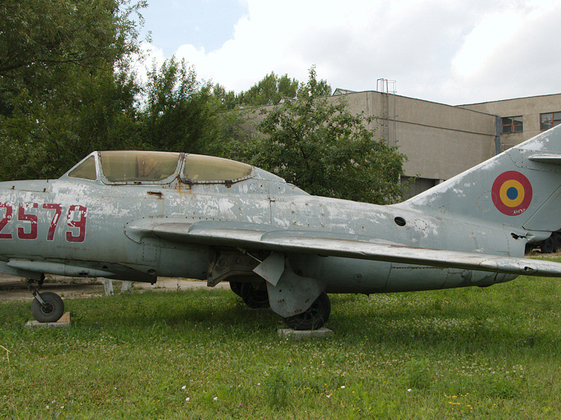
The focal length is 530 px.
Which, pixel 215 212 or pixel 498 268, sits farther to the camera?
pixel 215 212

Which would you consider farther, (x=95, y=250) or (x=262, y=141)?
(x=262, y=141)

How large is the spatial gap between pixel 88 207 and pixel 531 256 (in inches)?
1060

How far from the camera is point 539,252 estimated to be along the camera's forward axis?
3178cm

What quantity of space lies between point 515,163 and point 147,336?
697 cm

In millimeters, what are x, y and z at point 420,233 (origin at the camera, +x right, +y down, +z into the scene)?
(2430, 401, 9118)

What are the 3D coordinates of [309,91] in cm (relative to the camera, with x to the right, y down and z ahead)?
(109, -429, 1933)

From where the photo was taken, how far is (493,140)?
44.2 meters

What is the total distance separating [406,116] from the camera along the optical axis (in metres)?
37.1

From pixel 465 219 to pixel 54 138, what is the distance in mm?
12713

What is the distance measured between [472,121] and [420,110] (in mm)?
7027

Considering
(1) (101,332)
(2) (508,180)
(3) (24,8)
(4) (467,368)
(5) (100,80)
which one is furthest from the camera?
(5) (100,80)

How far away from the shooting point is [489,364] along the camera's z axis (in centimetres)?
598

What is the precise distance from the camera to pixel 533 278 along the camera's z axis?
15.4 meters

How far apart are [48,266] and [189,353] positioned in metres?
3.29

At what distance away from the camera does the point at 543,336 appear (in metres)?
7.36

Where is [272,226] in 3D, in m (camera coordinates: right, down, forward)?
(-0.11, 0.26, 8.62)

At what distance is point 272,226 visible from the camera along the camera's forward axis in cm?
861

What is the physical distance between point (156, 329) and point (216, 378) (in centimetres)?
302

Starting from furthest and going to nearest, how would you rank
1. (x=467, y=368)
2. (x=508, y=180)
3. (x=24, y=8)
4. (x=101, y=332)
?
(x=24, y=8) → (x=508, y=180) → (x=101, y=332) → (x=467, y=368)

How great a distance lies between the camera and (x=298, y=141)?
17.9 m

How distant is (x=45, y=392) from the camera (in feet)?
16.3

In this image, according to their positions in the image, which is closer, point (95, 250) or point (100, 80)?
point (95, 250)
